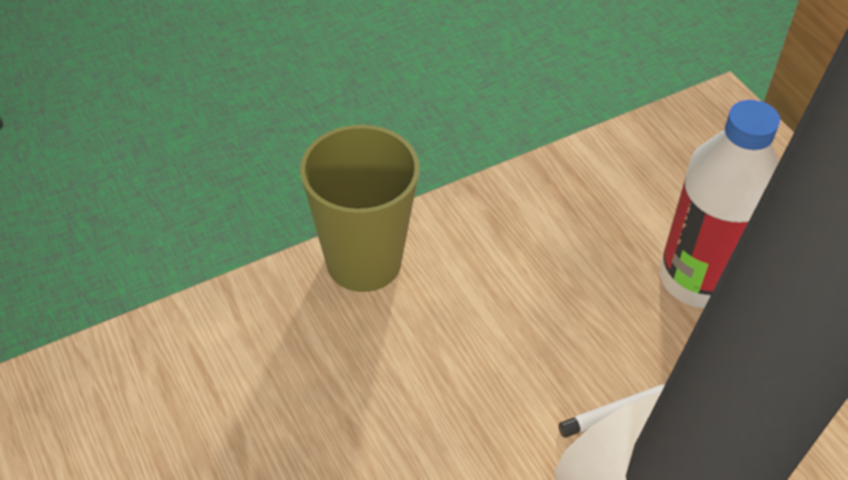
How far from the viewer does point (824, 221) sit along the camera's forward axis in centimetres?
37.6

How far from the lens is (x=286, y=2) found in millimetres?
2266

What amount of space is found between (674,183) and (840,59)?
0.49m

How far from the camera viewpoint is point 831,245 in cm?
37.9

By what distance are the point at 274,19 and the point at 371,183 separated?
1538 millimetres

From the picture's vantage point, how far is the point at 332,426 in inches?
27.89

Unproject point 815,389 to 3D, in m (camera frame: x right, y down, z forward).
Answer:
(0.150, 0.057, 0.429)

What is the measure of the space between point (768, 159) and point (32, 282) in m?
1.42

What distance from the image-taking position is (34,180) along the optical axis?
1.95 meters

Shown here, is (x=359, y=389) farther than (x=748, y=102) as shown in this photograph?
Yes

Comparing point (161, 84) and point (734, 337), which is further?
point (161, 84)

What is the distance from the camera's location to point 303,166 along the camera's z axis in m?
0.71

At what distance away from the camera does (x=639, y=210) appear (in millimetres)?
826

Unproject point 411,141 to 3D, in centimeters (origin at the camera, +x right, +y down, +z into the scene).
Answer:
(-2.3, -17.8, 202.5)

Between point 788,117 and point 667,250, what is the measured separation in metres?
0.29

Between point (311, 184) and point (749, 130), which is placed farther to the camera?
point (311, 184)

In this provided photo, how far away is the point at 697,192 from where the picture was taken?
2.298 feet

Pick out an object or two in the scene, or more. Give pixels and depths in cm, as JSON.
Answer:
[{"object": "cup", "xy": [361, 183], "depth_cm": 77.1}]
